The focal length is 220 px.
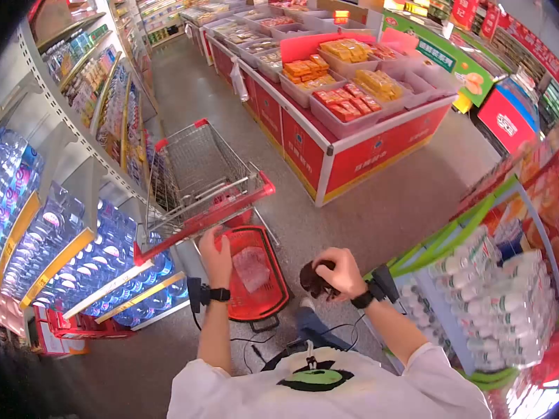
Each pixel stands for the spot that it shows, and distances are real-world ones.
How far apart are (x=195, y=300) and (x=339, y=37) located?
142.9 centimetres

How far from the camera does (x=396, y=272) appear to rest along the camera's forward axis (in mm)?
636

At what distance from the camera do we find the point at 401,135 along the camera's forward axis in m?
1.453

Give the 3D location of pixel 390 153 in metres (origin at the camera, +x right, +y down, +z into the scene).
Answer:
(0.832, -0.426, 1.420)

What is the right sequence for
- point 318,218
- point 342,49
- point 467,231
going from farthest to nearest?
1. point 318,218
2. point 342,49
3. point 467,231

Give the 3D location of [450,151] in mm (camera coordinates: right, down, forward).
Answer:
(1577, -541, 1473)

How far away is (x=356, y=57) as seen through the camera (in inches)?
38.70

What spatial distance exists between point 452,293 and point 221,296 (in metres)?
0.606

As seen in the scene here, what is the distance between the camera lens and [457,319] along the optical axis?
41.9 centimetres

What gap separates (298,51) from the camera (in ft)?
3.114

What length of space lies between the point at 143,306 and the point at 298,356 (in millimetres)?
998

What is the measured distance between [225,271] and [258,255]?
1005mm

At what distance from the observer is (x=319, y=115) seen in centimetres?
98.3

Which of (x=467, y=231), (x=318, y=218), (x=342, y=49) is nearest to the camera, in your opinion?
(x=467, y=231)

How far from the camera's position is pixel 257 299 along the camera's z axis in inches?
47.30

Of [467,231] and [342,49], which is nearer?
[467,231]

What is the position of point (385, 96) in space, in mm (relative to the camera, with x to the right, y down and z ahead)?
(569, -617, 942)

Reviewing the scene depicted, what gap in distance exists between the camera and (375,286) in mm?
316

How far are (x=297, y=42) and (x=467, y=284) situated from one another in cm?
130.1

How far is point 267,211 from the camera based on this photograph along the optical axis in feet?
5.177

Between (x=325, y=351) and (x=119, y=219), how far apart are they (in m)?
0.827

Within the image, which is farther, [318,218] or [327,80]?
[318,218]
